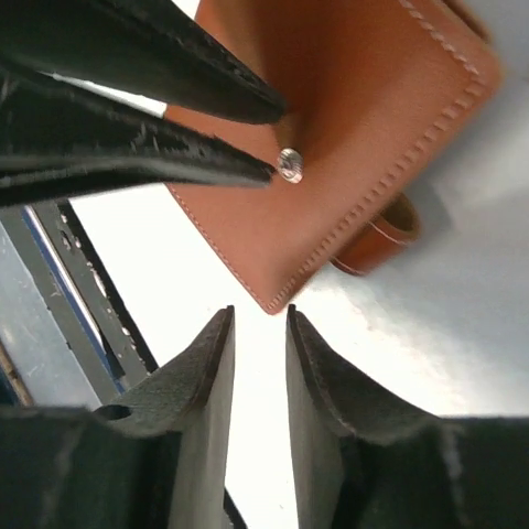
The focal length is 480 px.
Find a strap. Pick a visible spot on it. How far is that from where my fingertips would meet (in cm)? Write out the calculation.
Where the fingertips would meet: pixel (259, 318), depth ≈ 14.9 cm
Strap: pixel (388, 234), depth ≈ 12.0 cm
Forward = object depth − fingertip depth = 12.0 − 14.9 = -2.9 cm
Right of the fingertips ≈ 3.3 cm
Down from the fingertips ≈ -2.5 cm
Distance = √(forward² + right² + down²) = √((-2.9)² + 3.3² + (-2.5)²) = 5.1 cm
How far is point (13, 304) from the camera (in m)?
0.476
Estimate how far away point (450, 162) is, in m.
0.115
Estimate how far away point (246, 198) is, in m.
0.146
